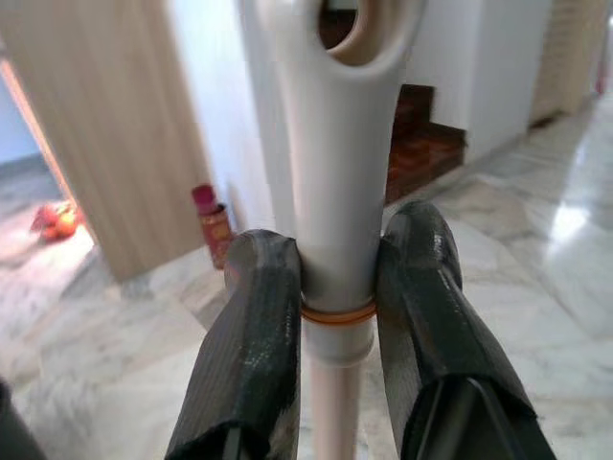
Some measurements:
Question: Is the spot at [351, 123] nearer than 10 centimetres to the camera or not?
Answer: yep

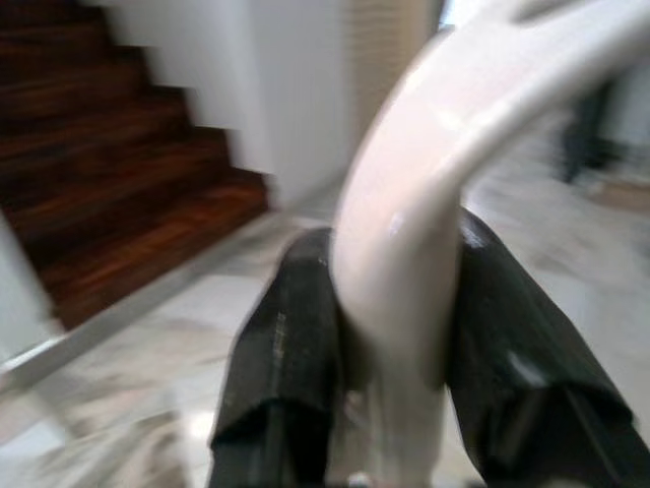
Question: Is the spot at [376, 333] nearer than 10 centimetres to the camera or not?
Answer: yep

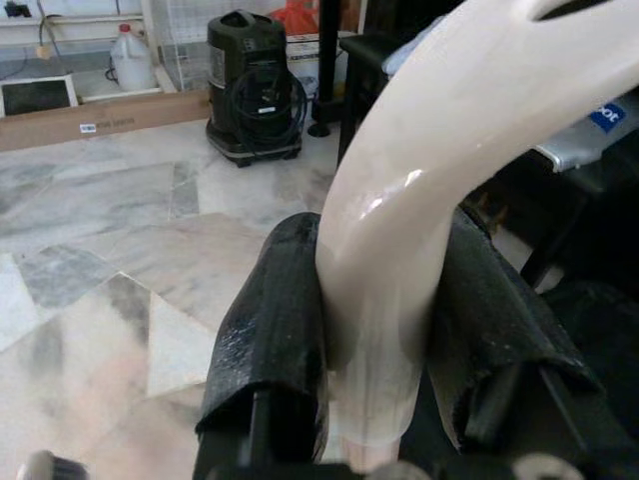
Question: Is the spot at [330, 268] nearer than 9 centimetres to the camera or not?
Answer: yep

